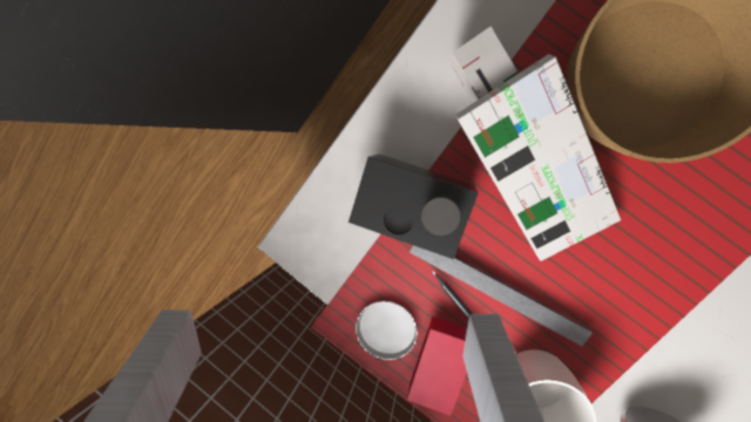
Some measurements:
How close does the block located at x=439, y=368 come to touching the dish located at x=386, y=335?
1.2 cm
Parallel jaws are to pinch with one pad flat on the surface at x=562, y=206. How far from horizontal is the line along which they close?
65°
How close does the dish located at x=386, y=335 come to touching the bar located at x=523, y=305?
7.8 cm
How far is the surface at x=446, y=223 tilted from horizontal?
0°
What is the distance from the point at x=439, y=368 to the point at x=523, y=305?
14.1 cm
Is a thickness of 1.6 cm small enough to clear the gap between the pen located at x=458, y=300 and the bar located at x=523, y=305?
No
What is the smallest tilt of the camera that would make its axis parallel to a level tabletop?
75°
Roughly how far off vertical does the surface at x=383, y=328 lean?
90°
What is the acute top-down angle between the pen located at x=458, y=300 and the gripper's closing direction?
48°
